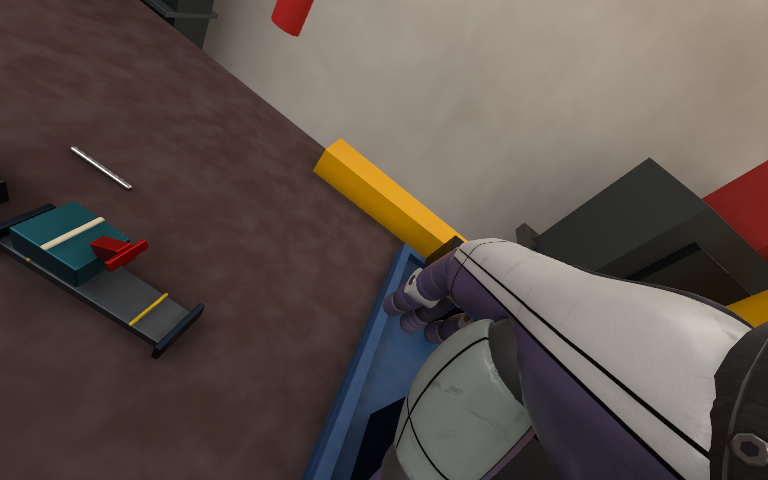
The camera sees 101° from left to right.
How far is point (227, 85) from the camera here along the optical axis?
76.8 cm

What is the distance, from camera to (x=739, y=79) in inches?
57.13

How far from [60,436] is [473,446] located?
1.322 feet

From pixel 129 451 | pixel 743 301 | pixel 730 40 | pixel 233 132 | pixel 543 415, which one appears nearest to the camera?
pixel 543 415

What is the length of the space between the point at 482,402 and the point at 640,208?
162.1 centimetres

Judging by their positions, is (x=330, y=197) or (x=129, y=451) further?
(x=330, y=197)

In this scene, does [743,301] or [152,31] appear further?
[743,301]

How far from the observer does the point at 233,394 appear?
0.387m

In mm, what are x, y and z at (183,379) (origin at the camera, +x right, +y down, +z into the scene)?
(-231, 161, 367)

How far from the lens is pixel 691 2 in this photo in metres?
1.362

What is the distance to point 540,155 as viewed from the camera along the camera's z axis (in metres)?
1.847

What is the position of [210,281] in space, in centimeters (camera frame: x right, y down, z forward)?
(-24.8, 5.9, 45.5)

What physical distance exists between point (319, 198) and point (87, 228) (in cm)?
41.7

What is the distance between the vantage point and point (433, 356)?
0.087 metres

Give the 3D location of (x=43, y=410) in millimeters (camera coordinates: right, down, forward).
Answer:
(-313, 157, 293)

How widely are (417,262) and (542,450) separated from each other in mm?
418

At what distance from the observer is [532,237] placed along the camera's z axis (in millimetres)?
1813

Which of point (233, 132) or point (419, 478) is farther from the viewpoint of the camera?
point (233, 132)

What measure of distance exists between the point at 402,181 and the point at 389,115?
433 mm

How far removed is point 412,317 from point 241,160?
575 millimetres

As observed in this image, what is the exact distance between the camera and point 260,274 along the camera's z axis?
1.667 feet

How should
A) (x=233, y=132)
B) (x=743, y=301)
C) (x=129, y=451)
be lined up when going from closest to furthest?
(x=129, y=451) → (x=233, y=132) → (x=743, y=301)

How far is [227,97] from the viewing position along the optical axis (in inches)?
29.11
